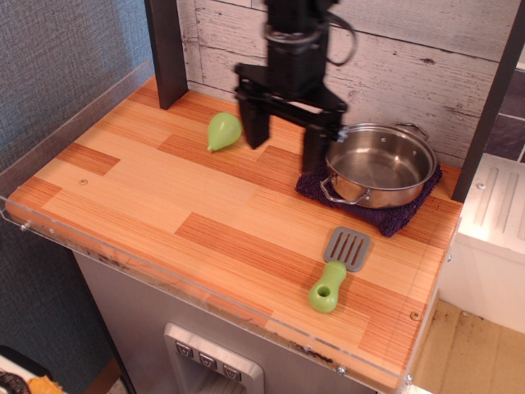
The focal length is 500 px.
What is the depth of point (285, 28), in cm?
34.4
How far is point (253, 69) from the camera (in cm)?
40.3
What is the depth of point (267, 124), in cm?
43.8
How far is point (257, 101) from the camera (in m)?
0.408
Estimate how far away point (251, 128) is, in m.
0.419
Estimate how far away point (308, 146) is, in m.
0.387
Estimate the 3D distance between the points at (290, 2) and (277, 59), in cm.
4.4
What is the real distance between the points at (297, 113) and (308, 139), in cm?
2.3
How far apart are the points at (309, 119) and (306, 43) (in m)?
0.061
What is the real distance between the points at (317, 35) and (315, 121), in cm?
6.1
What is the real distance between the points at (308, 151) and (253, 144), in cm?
6.1
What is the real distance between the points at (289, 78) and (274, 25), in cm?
3.9
